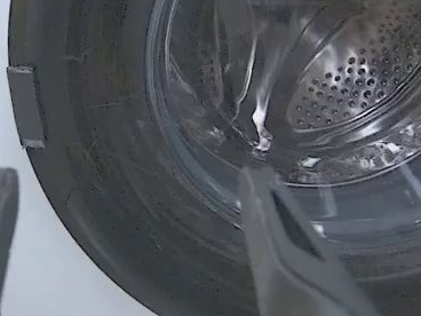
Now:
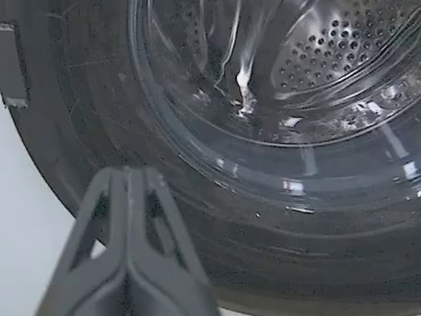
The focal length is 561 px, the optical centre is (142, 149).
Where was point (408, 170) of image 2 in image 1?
out of view
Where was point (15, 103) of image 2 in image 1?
[32, 144]
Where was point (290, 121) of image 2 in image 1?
[308, 162]
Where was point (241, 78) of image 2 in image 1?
[257, 116]
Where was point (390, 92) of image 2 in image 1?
[409, 131]
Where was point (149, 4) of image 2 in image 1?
[166, 45]
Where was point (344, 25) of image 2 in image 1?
[361, 63]
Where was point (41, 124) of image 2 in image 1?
[58, 164]
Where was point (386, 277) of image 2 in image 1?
out of view
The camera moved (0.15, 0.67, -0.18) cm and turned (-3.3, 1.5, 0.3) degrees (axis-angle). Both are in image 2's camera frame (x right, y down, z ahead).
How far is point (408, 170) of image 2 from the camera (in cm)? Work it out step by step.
Same point in image 1: out of view, so can't triangulate
Estimated depth ≈ 46.2 cm
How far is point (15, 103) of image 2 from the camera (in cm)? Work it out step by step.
Same point in image 1: (32, 144)
Lens distortion: small
Without the rotation = (32, 144) rotated by (3.3, -1.5, -0.3) degrees = (16, 112)
Parallax in y = 112 - 103 = 9 px, too small to triangulate
Estimated depth ≈ 40.7 cm
